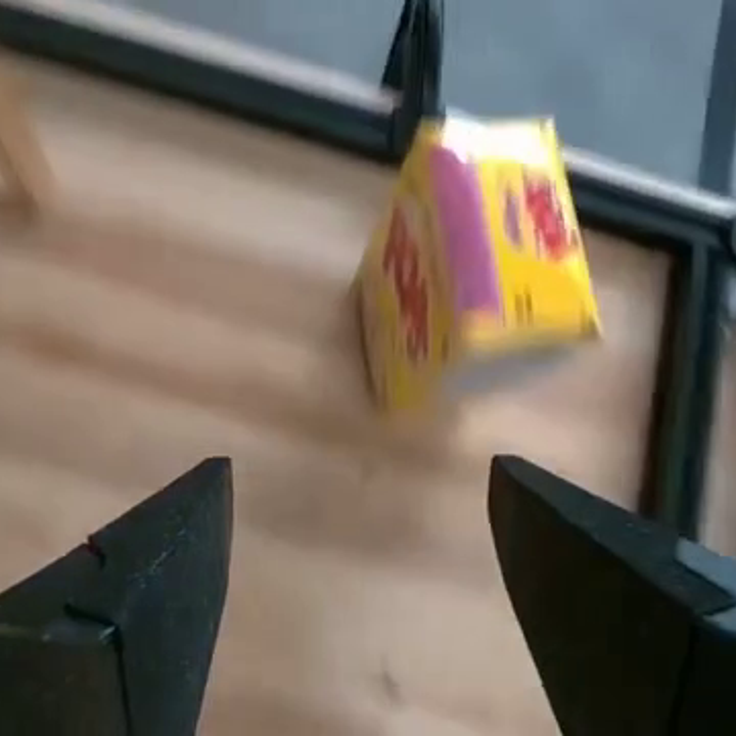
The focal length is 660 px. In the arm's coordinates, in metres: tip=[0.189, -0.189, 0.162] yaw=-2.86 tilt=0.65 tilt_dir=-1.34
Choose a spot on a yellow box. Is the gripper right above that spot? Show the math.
Yellow box: pixel (473, 274)
Going straight down, the gripper lands at: (316, 534)
Gap right in the image ≈ 0.037 m
Gap up in the image ≈ 0.064 m
Image right, in the arm's axes = (cos(yaw), sin(yaw)) = (cos(-2.86), sin(-2.86)) = (-0.961, -0.278)
Image up, in the arm's axes = (-sin(yaw), cos(yaw)) = (0.278, -0.961)
Move = gap right × image right + gap up × image up = 0.037 × (-0.961, -0.278) + 0.064 × (0.278, -0.961) = (-0.018, -0.072) m
Target = tip + move = (0.189, -0.189) + (-0.018, -0.072) = (0.171, -0.261) m
Length of the move = √((-0.018)² + (-0.072)²) = 0.074 m
Lined up (within 0.02 m)? 0.074 ≥ 0.02, so no
